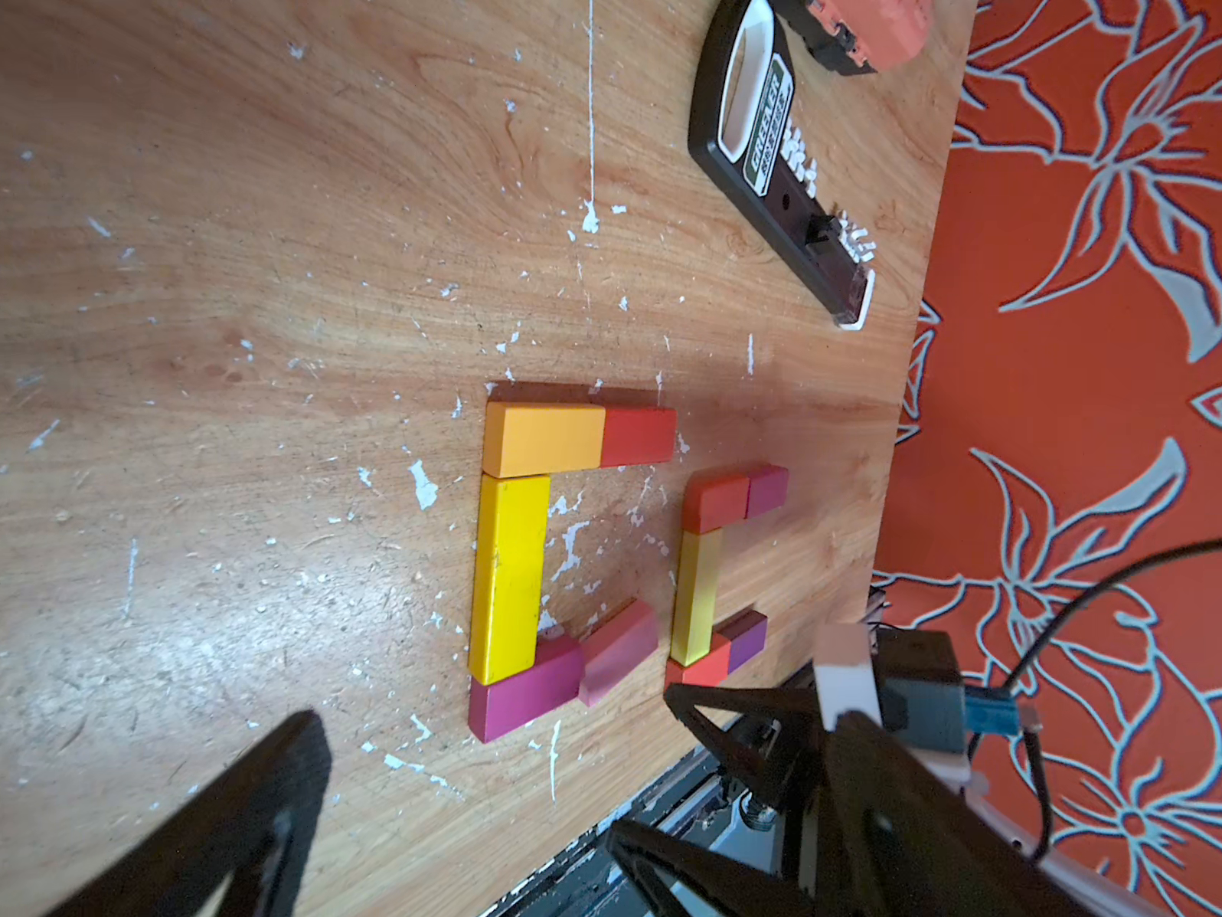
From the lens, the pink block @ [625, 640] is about 307 millimetres away.
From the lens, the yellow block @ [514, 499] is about 228 millimetres away.
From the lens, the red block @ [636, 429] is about 275 millimetres away.
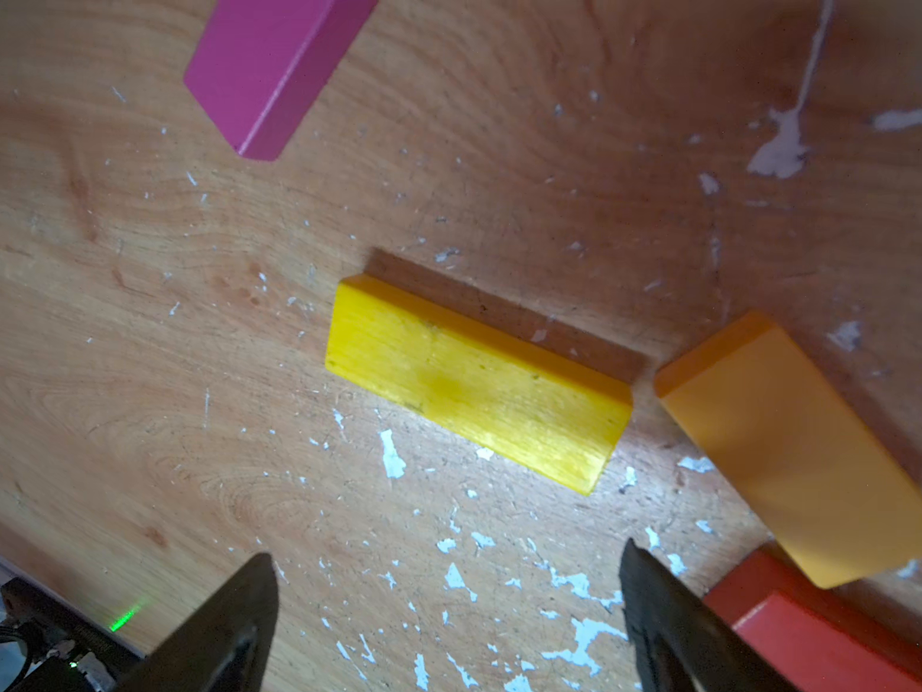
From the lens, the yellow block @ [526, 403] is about 113 millimetres away.
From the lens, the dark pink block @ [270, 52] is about 108 millimetres away.
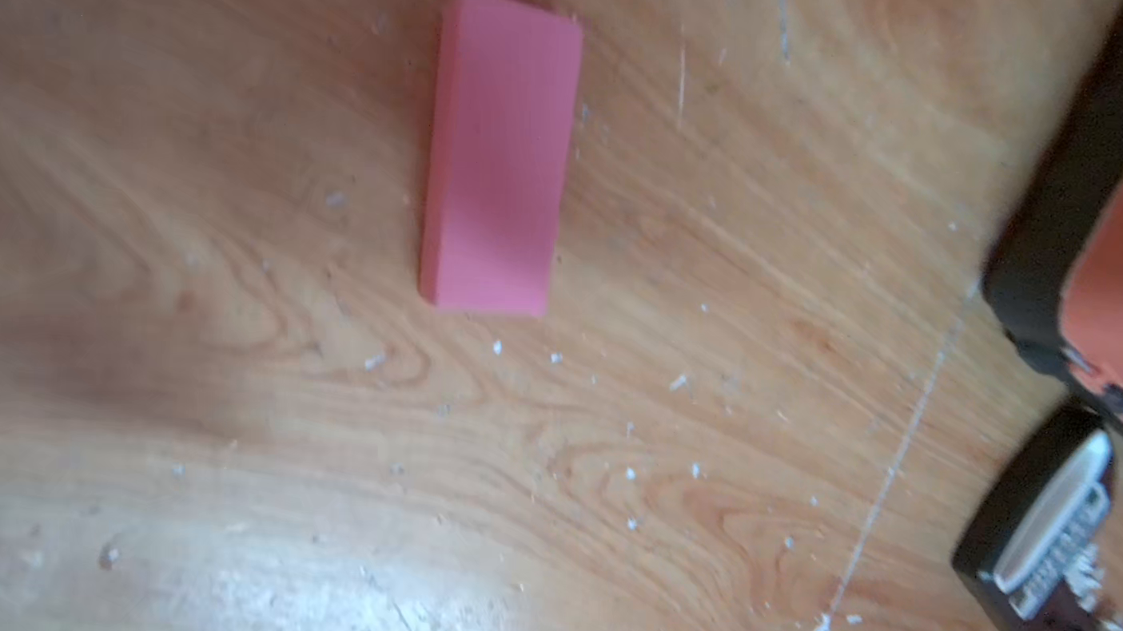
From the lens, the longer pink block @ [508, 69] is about 114 millimetres away.
